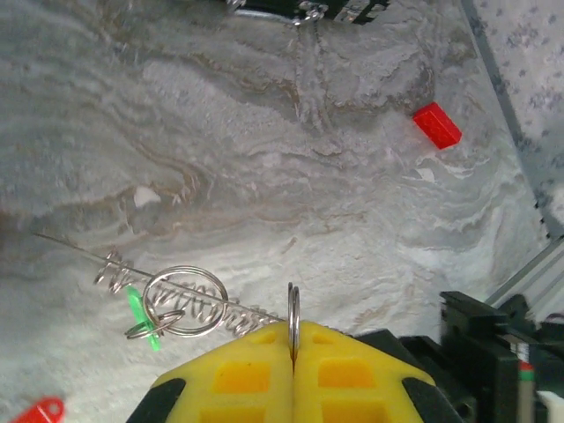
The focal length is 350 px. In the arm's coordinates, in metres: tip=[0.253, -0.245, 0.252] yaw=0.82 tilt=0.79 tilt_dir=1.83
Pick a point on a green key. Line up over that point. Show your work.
Green key: at (141, 315)
Going straight down, the gripper lands at: (163, 302)
Offset right in the picture ≈ -0.017 m
Offset up in the picture ≈ -0.011 m
Picture right, in the arm's axes = (cos(yaw), sin(yaw)) = (cos(0.82), sin(0.82)) = (0.682, 0.731)
Picture up, in the arm's axes = (-sin(yaw), cos(yaw)) = (-0.731, 0.682)
Move = offset right * picture right + offset up * picture up = -0.017 * (0.682, 0.731) + (-0.011) * (-0.731, 0.682) = (-0.004, -0.020) m
New position = tip + move = (0.253, -0.245) + (-0.004, -0.020) = (0.249, -0.265) m
Length of the move = sqrt((-0.004)^2 + (-0.020)^2) = 0.02040 m
Lined up already (within 0.02 m)? 0.02040 >= 0.02, so no
